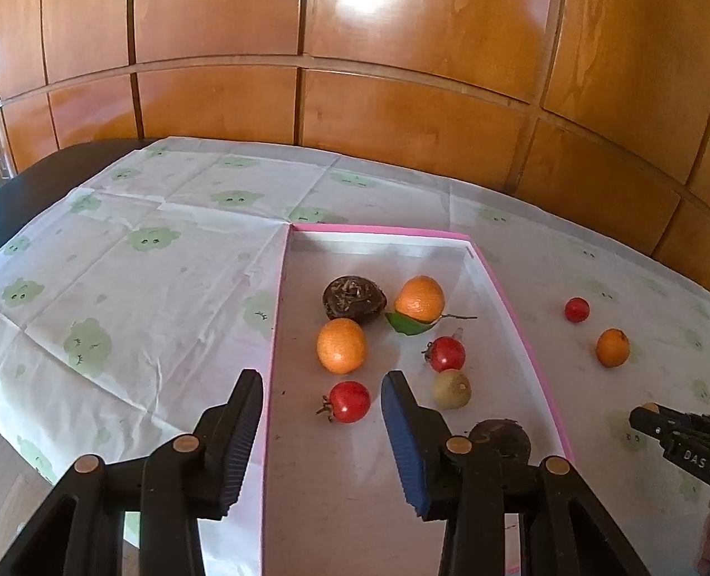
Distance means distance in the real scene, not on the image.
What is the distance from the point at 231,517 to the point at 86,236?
0.36 m

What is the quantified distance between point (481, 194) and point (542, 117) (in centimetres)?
17.9

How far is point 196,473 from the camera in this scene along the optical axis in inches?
2.57

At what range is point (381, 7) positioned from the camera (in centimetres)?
39.2

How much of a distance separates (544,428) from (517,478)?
174 mm

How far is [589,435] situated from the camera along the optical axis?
22.0 cm

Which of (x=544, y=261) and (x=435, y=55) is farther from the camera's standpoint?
(x=435, y=55)

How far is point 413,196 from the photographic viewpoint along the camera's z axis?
461mm

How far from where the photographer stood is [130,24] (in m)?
0.43

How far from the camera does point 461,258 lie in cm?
35.5

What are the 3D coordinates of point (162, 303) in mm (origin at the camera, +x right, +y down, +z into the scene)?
(-167, 14, 265)

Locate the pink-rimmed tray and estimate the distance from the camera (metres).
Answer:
(497, 362), 0.262 metres

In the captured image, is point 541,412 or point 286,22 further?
point 286,22

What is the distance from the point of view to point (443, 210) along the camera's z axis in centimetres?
44.6

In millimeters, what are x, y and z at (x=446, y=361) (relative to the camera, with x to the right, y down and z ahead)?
(66, 52, 235)

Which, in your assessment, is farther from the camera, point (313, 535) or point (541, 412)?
point (541, 412)

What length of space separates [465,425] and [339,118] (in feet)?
1.66

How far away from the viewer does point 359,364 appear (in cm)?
22.5
